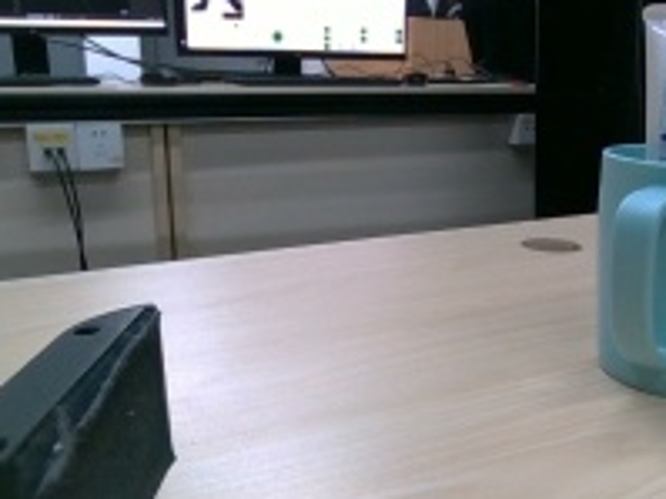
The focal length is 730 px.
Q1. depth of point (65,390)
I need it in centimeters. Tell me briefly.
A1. Point (65,390) appears at a camera distance of 7.2 cm.

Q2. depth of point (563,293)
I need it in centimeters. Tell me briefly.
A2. Point (563,293) appears at a camera distance of 45.6 cm.

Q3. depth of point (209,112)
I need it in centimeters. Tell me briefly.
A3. Point (209,112) appears at a camera distance of 143.3 cm.

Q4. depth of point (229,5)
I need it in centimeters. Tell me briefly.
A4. Point (229,5) appears at a camera distance of 141.5 cm.

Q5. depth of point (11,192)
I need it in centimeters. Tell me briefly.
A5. Point (11,192) appears at a camera distance of 140.2 cm.

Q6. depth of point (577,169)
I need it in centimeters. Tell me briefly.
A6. Point (577,169) appears at a camera distance of 166.8 cm.

